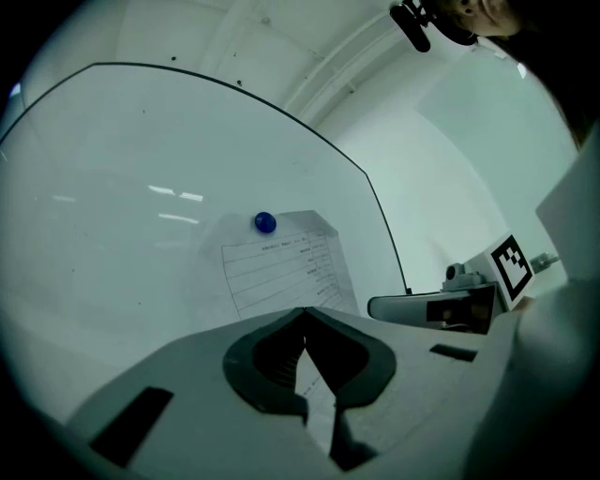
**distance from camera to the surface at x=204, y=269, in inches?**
About 4.8in from the camera.

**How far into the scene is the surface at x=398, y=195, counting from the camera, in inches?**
Maybe 36.5in.

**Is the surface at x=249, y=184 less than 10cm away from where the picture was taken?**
No

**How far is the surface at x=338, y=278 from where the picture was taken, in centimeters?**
It's roughly 23.5cm from the lens.

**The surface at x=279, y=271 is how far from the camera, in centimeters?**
The surface at x=279, y=271 sits about 17.3cm away.

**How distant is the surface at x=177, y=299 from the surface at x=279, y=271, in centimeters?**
Looks like 11.4cm.

